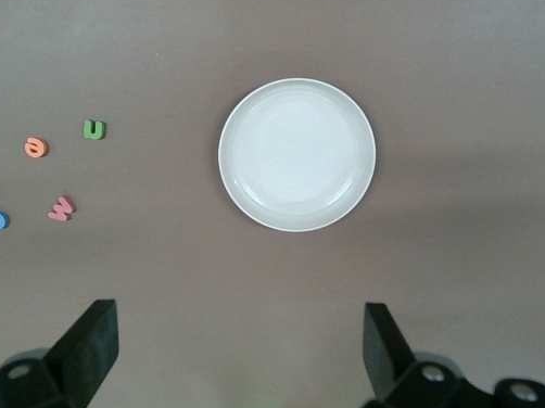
Query: Lining up with the plate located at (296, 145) — what's the left/right and up/down move for the gripper in cm?
Result: Right: 4.7 centimetres, up: 3.2 centimetres
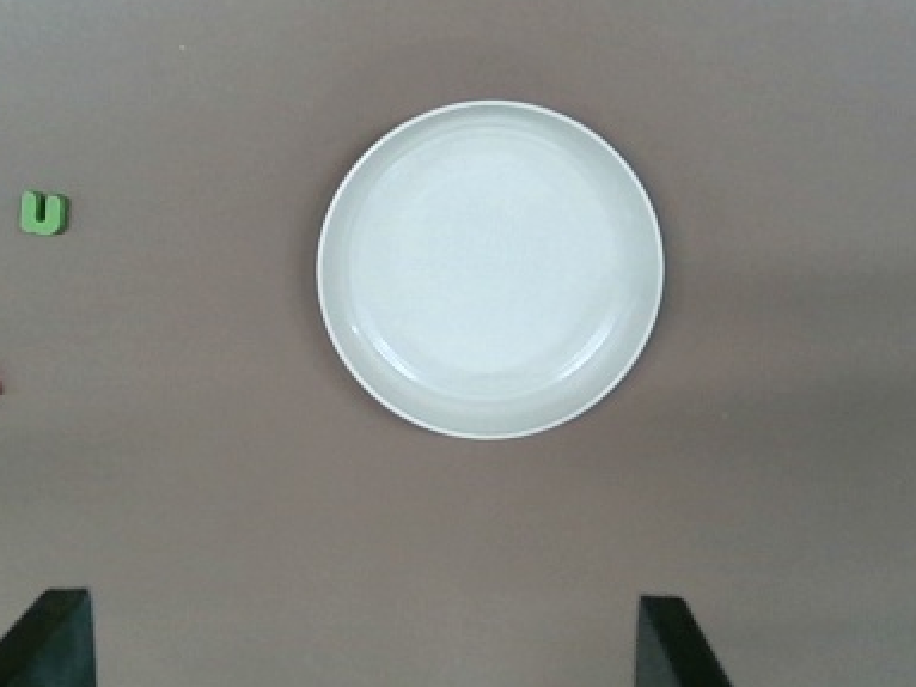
Query: Lining up with the plate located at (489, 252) — what's the left/right and up/down move for the gripper in cm?
Result: Right: 4.7 centimetres, up: 3.1 centimetres
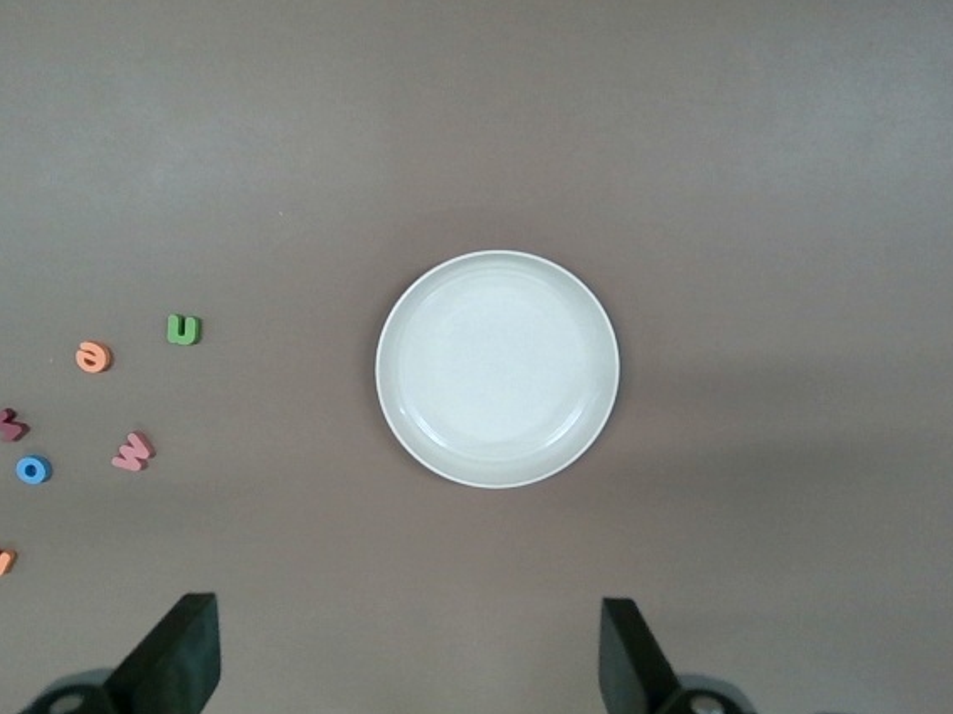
Query: Lining up with the plate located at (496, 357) — what's the left/right and up/down move for the gripper in cm?
Result: Right: 4.7 centimetres, up: 3.1 centimetres
